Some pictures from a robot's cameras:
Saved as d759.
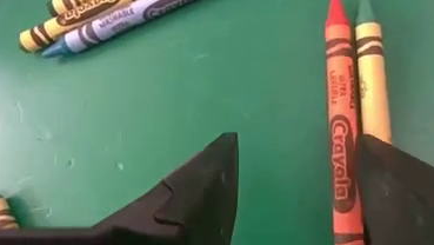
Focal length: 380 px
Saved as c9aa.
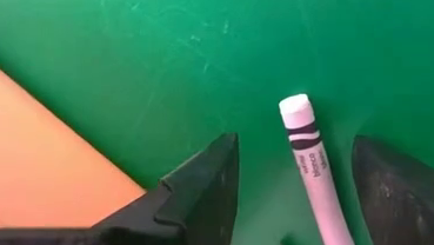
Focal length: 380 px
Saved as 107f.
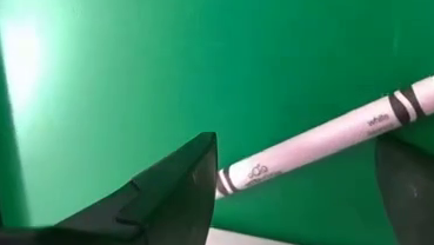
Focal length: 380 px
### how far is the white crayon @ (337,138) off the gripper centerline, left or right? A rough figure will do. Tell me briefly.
Maybe 1 centimetre to the right.

